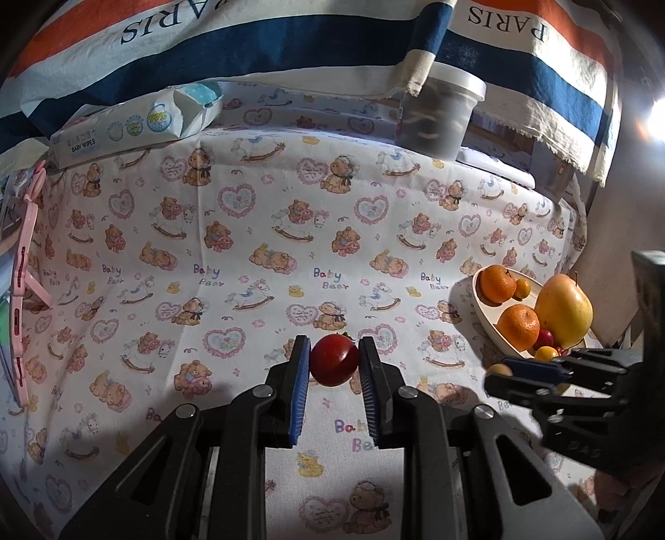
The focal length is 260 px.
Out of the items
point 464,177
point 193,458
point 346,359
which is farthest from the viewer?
point 464,177

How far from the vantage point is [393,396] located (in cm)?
7.9

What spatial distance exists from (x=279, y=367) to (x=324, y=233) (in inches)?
7.10

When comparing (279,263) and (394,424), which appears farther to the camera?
(279,263)

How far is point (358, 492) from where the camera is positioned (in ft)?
0.369

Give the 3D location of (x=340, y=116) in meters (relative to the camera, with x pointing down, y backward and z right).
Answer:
(-0.209, -0.285, 0.013)

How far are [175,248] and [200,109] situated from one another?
14.3 centimetres

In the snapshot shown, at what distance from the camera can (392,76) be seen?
0.205 meters

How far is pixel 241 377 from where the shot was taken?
6.72 inches

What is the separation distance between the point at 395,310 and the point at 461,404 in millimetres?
118

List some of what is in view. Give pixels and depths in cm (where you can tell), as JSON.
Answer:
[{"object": "big yellow-red mango-like fruit", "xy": [563, 311]}, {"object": "small red fruit", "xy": [334, 361], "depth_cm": 11.3}, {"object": "cream bowl", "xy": [486, 319], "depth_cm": 21.8}, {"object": "teddy-bear print cloth", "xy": [232, 249], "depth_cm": 24.8}, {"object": "tiny orange citrus", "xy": [522, 286], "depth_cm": 28.5}]

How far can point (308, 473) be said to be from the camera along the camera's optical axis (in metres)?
0.121

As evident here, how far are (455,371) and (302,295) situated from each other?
0.164 m

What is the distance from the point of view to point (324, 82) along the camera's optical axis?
22.2 cm

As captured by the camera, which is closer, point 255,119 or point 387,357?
point 387,357

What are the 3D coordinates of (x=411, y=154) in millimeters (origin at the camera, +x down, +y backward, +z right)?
(-124, -227, 82)

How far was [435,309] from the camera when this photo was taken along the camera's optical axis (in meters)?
0.264

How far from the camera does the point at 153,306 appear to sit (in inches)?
8.19
